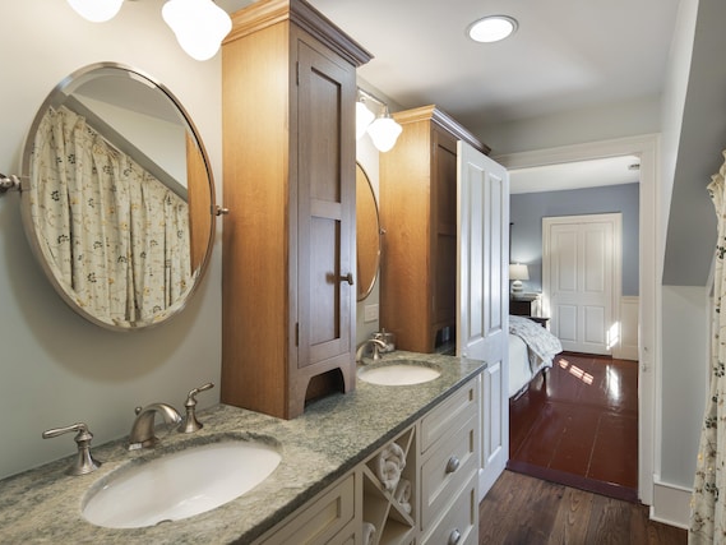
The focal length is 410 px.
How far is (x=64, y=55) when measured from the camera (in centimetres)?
104

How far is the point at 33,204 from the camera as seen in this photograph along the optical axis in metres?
0.96

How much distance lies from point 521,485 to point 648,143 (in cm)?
221

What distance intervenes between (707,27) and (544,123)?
1.58m

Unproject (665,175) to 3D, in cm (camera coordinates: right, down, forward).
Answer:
(154, -49, 201)

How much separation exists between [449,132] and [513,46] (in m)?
0.58

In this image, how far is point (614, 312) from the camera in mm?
5596

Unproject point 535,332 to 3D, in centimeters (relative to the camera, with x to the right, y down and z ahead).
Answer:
(181, 63, 420)

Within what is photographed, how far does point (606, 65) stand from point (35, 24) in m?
2.28

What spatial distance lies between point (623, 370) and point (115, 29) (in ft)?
19.1

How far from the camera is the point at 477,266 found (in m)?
2.36

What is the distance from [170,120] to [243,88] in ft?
0.86

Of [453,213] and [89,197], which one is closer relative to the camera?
[89,197]

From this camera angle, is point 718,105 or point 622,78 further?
point 622,78

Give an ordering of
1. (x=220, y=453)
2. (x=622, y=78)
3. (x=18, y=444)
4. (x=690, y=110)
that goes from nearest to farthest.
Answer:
(x=18, y=444)
(x=220, y=453)
(x=690, y=110)
(x=622, y=78)

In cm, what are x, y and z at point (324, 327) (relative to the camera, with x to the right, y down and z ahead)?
(-13, 19, 144)

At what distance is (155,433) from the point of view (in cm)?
115

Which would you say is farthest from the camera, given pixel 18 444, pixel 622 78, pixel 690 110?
pixel 622 78

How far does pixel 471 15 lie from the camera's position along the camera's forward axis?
5.32 feet

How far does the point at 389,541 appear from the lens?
1281 mm

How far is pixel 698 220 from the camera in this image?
1800mm

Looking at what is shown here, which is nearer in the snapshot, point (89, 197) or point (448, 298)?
point (89, 197)

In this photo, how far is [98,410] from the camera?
3.65ft
